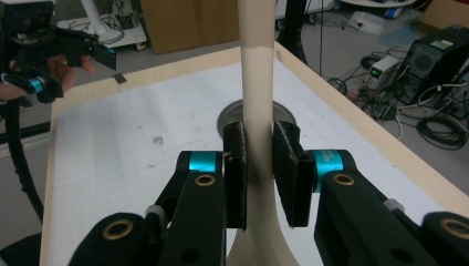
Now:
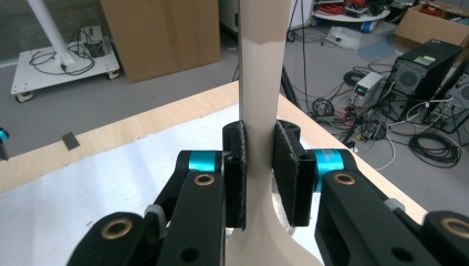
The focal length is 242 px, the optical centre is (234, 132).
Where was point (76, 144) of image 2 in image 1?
[124, 80]
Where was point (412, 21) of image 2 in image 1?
[438, 8]
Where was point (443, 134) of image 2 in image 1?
[452, 119]
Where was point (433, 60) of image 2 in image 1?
[450, 44]
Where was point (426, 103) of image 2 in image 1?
[438, 87]
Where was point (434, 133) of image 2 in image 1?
[443, 117]
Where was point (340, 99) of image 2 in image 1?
[354, 81]
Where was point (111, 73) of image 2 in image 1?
[138, 44]
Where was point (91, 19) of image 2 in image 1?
out of view
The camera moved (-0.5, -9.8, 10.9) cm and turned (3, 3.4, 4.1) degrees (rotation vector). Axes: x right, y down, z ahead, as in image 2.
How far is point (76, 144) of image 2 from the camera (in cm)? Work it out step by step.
In image 1: (124, 80)
Lens distortion: small
Without the rotation = (124, 80) rotated by (-3, -3.4, -4.1) degrees = (104, 100)
Shift in y = 100 - 144 = -44 px
Pixels from centre = 100 - 132 = -32 px
Depth = (focal length · move down - pixels from centre · move ahead) / shift = (242 · (-9.8) - (-32) · 10.9) / (-44) = (-2371.6 - (-348.8)) / (-44) = -2022.8 / (-44) = 46.0 cm
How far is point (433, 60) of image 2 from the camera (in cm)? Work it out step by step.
In image 1: (450, 44)
Lens distortion: small
Without the rotation = (450, 44) rotated by (-3, -3.4, -4.1) degrees = (416, 48)
Shift in x = 416 - 433 = -17 px
Pixels from centre = 416 - 234 = 182 px
Depth = (focal length · move right - pixels from centre · move ahead) / shift = (242 · (-0.5) - 182 · 10.9) / (-17) = (-121 - 1983.8) / (-17) = -2104.8 / (-17) = 123.8 cm
